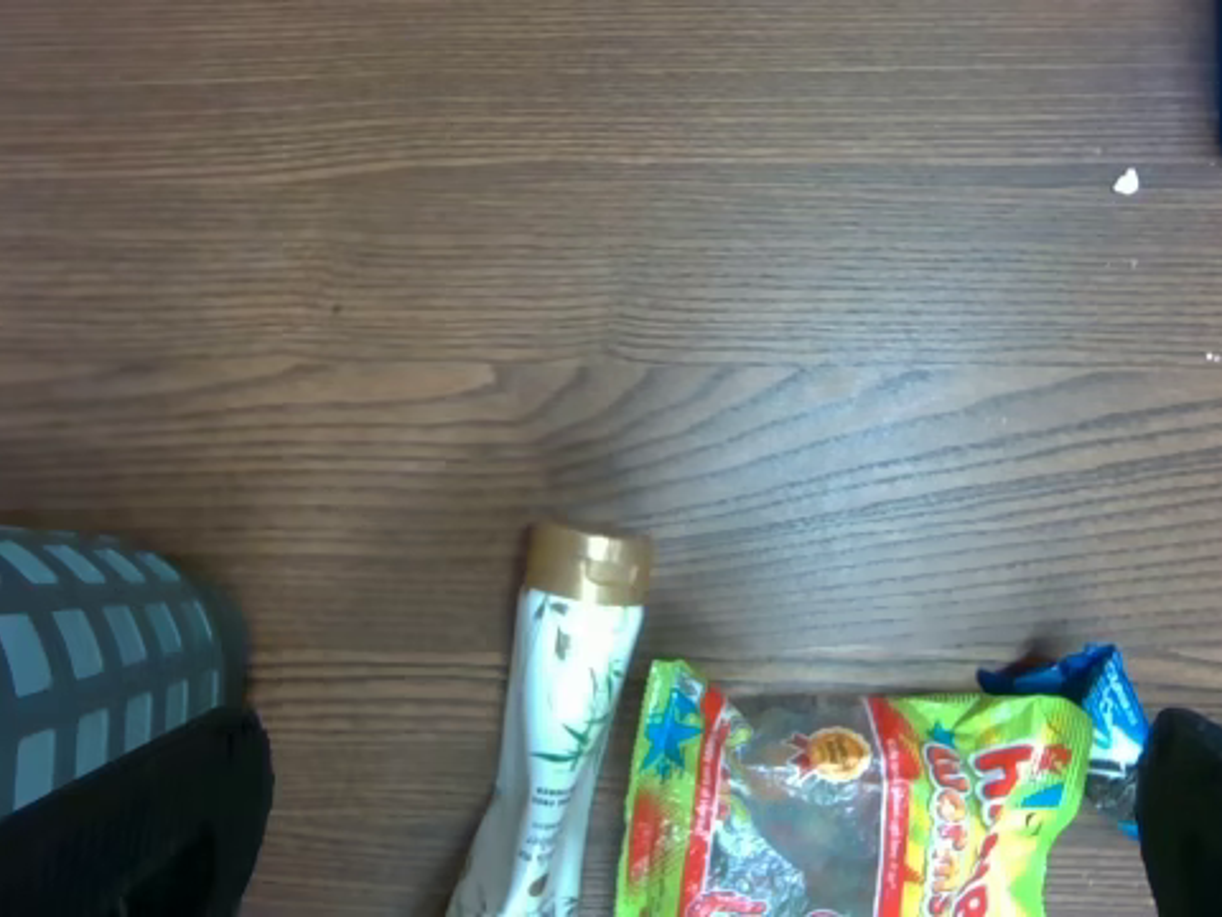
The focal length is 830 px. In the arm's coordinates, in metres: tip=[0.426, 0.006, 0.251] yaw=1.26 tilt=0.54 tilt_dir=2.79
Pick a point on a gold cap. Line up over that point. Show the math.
Gold cap: pixel (584, 561)
Where the gripper would land: (677, 590)
Error right in the image ≈ -0.035 m
Error up in the image ≈ 0.014 m
Image right, in the arm's axes = (cos(yaw), sin(yaw)) = (cos(1.26), sin(1.26)) = (0.306, 0.952)
Image up, in the arm's axes = (-sin(yaw), cos(yaw)) = (-0.952, 0.306)
Move = error right × image right + error up × image up = -0.035 × (0.306, 0.952) + 0.014 × (-0.952, 0.306) = (-0.024, -0.029) m
Target = tip + move = (0.426, 0.006) + (-0.024, -0.029) = (0.402, -0.023) m
Distance to move = √((-0.024)² + (-0.029)²) = 0.038 m
Already lined up (within 0.02 m)? 0.038 ≥ 0.02, so no
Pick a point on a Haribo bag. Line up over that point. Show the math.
Haribo bag: pixel (823, 806)
Where the gripper would land: (677, 590)
Error right in the image ≈ 0.055 m
Error up in the image ≈ -0.076 m
Image right, in the arm's axes = (cos(yaw), sin(yaw)) = (cos(1.26), sin(1.26)) = (0.306, 0.952)
Image up, in the arm's axes = (-sin(yaw), cos(yaw)) = (-0.952, 0.306)
Move = error right × image right + error up × image up = 0.055 × (0.306, 0.952) + (-0.076) × (-0.952, 0.306) = (0.089, 0.029) m
Target = tip + move = (0.426, 0.006) + (0.089, 0.029) = (0.515, 0.035) m
Distance to move = √(0.089² + 0.029²) = 0.094 m
Already lined up (within 0.02 m)? 0.094 ≥ 0.02, so no
